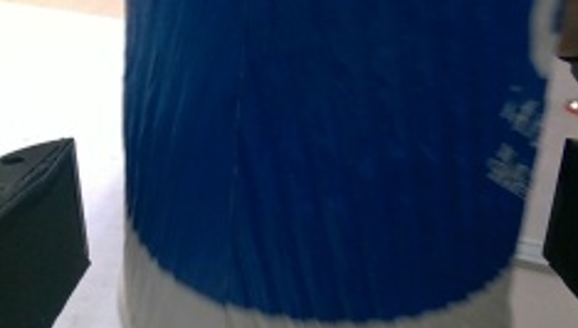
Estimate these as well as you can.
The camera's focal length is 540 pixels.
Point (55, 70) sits 36.9 centimetres from the camera.
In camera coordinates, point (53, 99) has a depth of 33.5 centimetres.
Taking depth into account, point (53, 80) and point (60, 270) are 29.1 centimetres apart.
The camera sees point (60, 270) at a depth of 10.2 centimetres.
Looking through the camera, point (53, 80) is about 35.7 centimetres away.
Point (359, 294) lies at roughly 6.3 centimetres from the camera.
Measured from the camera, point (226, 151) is 5.8 centimetres away.
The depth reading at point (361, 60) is 5.4 centimetres.
